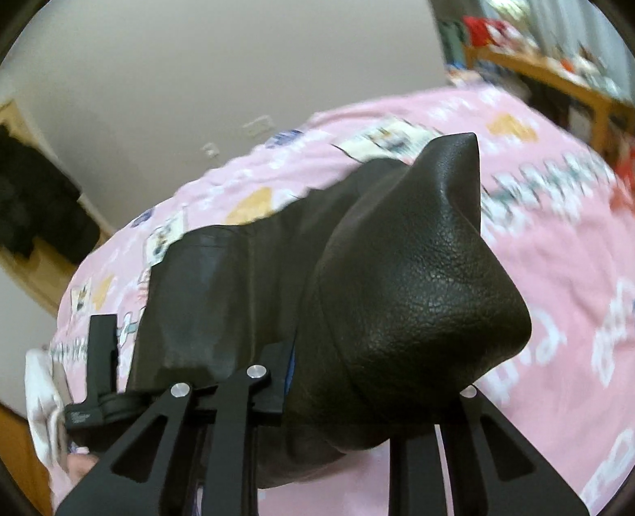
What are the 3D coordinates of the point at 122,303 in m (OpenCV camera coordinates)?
(-0.477, 0.107, 0.472)

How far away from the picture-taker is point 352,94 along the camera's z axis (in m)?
1.23

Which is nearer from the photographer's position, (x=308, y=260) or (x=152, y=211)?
(x=308, y=260)

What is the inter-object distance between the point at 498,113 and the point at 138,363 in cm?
86.0

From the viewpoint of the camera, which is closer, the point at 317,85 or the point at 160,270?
the point at 160,270

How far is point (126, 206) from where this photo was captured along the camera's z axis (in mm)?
1540

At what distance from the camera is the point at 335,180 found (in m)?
0.40

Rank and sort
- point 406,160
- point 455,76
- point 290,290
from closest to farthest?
1. point 290,290
2. point 406,160
3. point 455,76

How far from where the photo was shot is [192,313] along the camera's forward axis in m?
0.34

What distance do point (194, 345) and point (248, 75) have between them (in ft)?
4.55

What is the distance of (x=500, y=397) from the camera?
150 millimetres

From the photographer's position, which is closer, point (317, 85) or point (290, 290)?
point (290, 290)

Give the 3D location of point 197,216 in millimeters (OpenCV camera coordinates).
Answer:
(-281, -97, 538)

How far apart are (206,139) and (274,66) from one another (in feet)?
2.01

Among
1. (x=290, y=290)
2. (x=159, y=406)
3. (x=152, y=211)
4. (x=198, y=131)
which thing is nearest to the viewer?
(x=159, y=406)

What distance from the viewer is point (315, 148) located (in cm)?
50.7

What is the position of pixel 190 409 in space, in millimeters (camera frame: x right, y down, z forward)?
(-40, 47, 61)

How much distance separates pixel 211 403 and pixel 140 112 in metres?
1.75

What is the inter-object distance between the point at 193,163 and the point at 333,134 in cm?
130.3

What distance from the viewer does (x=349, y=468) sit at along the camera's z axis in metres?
0.16

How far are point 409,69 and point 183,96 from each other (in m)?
1.32

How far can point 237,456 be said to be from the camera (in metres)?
0.04

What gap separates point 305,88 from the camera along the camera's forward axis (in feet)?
3.89
